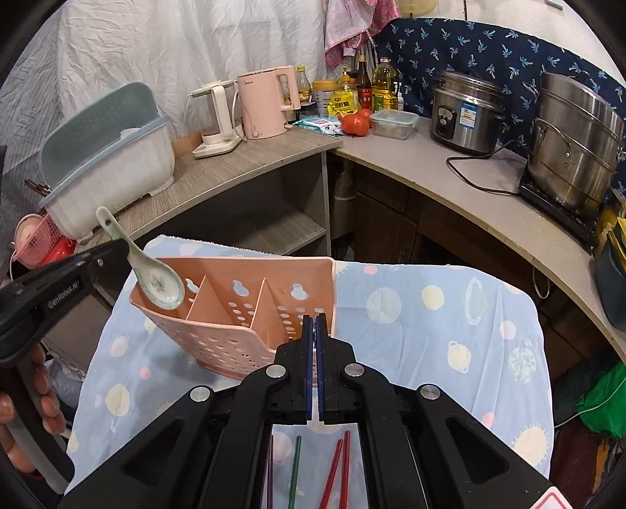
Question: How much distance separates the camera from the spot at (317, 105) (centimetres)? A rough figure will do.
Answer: Around 80 centimetres.

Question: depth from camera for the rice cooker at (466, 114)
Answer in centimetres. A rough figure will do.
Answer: Around 51 centimetres.

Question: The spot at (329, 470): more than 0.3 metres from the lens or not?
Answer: No.

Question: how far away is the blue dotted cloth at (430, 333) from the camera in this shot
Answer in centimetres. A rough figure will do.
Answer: Around 28 centimetres.

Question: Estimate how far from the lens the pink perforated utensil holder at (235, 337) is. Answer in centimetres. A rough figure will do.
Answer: Around 16 centimetres.

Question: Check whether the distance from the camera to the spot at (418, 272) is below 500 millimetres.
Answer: Yes.

